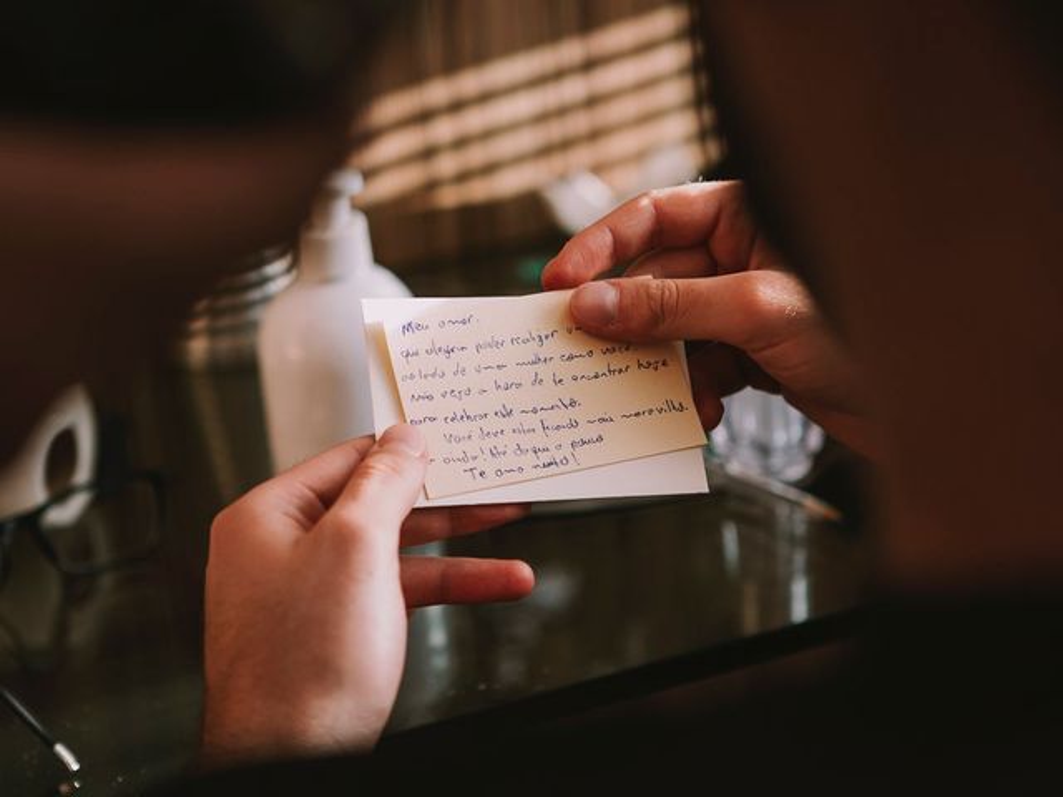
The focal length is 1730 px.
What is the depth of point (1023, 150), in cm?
54.2
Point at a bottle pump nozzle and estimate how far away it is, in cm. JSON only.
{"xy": [336, 231], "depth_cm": 92.2}
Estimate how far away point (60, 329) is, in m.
0.510
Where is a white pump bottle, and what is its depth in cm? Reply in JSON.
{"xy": [321, 332], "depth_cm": 90.7}
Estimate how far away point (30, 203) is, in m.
0.497
